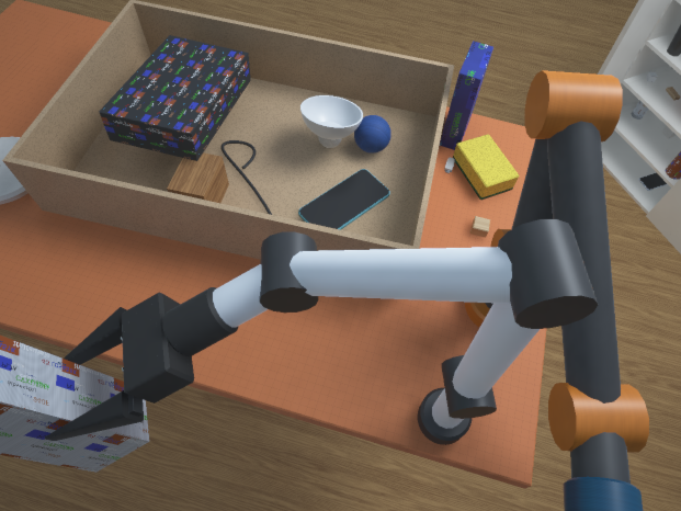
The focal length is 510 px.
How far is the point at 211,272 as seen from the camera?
80.4 cm

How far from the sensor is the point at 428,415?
664 mm

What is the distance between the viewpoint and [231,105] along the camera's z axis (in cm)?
89.9

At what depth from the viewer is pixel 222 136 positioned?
944 mm

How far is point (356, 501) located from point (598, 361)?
46.46 inches

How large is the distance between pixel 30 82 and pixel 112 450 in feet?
2.533

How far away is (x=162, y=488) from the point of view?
59.59 inches

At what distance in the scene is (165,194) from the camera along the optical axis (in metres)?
0.729

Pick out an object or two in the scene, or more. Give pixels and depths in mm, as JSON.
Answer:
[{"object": "block", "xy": [480, 226], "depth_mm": 838}, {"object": "box", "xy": [178, 98], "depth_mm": 822}]

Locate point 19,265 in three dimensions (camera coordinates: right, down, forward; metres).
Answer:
(-0.482, 0.015, 0.802)

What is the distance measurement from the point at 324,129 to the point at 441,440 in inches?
19.77

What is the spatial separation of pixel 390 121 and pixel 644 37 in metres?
1.330

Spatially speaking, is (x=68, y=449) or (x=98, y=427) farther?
(x=68, y=449)

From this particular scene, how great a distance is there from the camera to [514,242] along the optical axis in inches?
13.24

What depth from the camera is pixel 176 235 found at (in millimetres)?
817

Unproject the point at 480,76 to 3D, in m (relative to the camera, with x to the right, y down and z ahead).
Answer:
(0.226, -0.288, 0.807)
